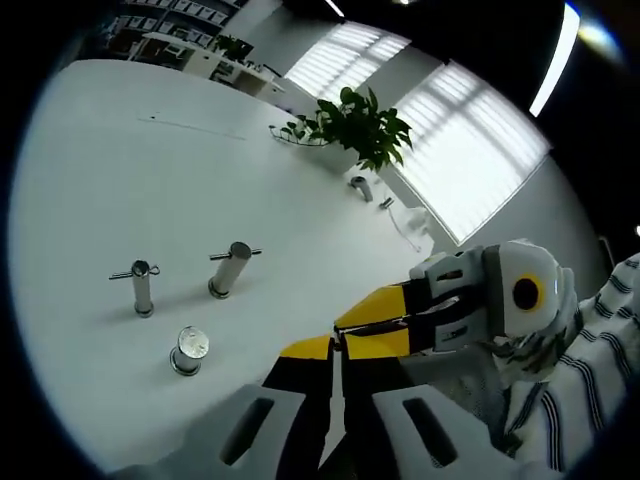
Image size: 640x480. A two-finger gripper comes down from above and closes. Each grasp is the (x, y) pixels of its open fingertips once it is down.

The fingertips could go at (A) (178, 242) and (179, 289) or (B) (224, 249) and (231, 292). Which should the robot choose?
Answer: B

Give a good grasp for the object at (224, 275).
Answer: [[222, 241], [237, 302]]

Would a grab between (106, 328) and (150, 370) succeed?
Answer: No

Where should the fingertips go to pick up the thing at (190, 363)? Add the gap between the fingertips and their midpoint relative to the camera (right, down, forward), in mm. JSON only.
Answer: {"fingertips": [[163, 338], [213, 370]], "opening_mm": 41, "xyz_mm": [-98, 74, 102]}

